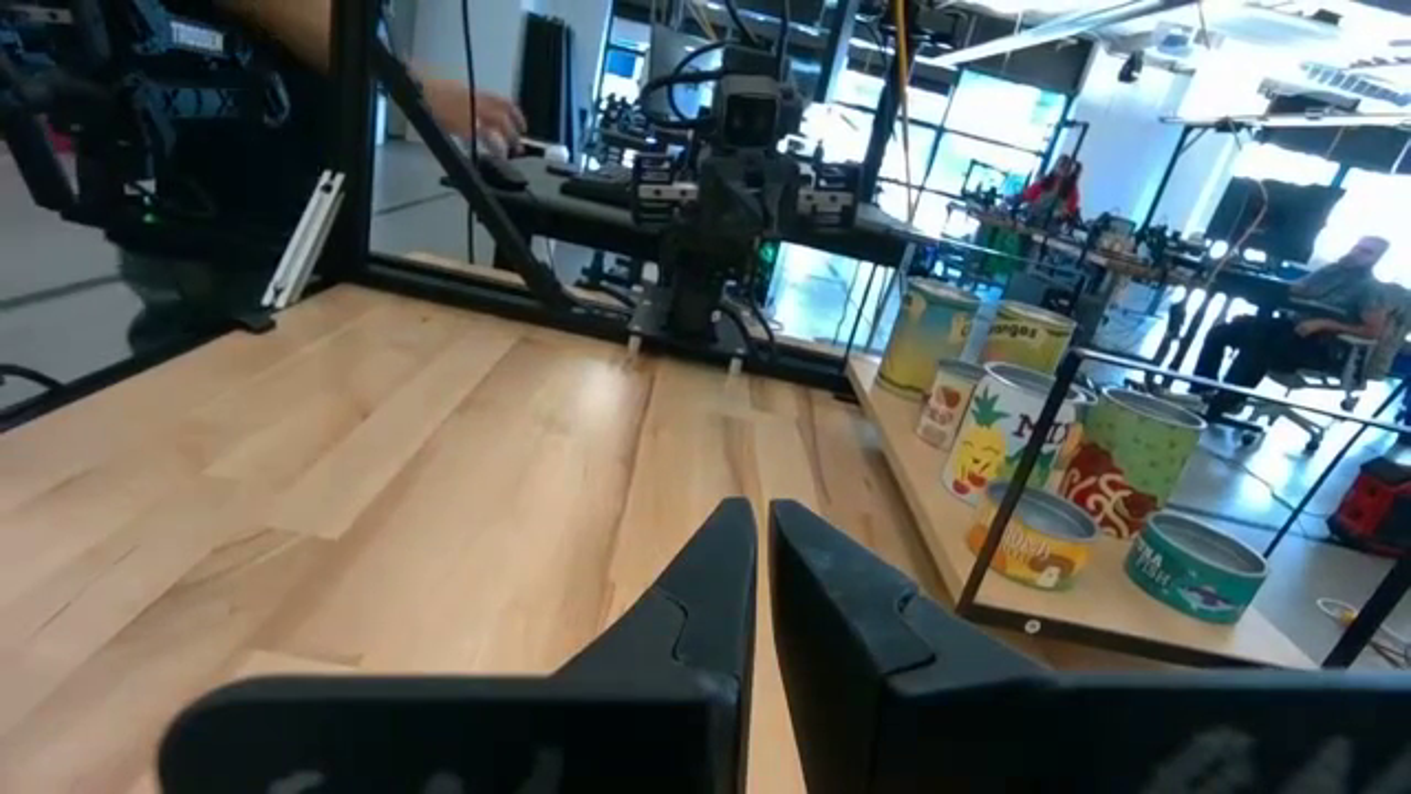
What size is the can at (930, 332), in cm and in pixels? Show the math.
Real size ≈ 10.1 cm
Edge pixels: (908, 396), (947, 286)
Apparent size = √((947 − 908)² + (396 − 286)²) = 117 px
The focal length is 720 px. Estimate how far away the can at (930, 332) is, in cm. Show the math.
Distance = focal length × real size ÷ apparent size = 720 × 10.1 ÷ 117 = 62.2 cm
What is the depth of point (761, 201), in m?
0.535
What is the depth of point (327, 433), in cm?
45.8
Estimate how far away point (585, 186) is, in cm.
119.1
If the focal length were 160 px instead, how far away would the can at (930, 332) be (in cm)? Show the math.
Distance = focal length × real size ÷ apparent size = 160 × 10.1 ÷ 117 = 13.8 cm
